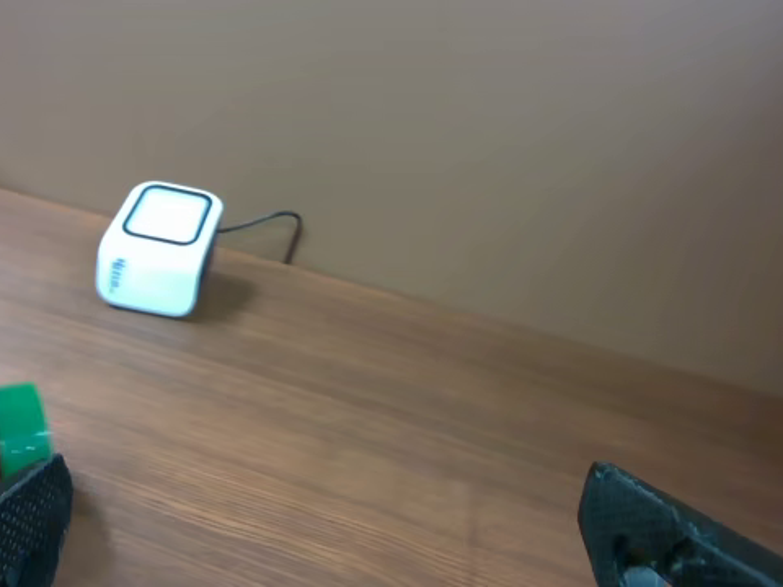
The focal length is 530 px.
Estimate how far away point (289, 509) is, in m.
0.315
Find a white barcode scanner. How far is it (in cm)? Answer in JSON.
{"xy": [159, 238], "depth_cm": 47.2}
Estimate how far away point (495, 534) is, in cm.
33.1
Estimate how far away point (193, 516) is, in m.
0.299
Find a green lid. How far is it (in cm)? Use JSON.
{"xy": [17, 424], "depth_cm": 24.9}
